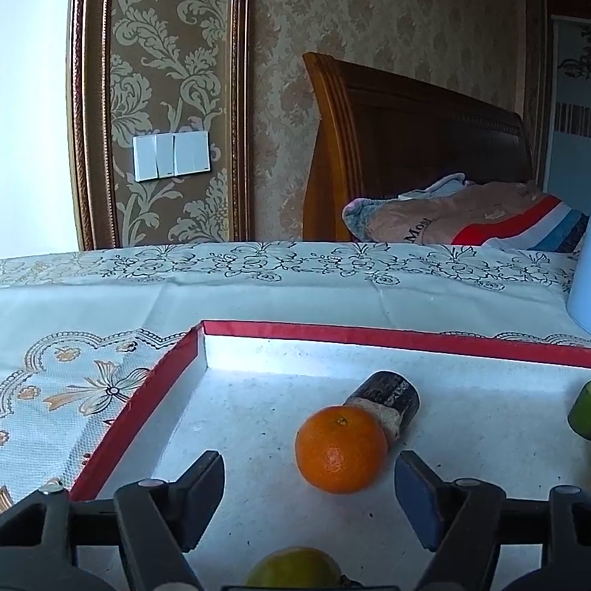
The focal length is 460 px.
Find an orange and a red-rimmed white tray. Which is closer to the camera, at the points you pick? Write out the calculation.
Orange: pixel (340, 444), depth ~ 19.8 cm
Red-rimmed white tray: pixel (235, 389), depth ~ 28.1 cm
Compare the depths: 19.8 < 28.1
Closer to the camera: orange
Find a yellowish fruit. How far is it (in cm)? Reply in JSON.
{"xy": [292, 568], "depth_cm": 13.8}
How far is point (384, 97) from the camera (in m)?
1.204
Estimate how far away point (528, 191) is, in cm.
170.4
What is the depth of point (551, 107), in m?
2.817
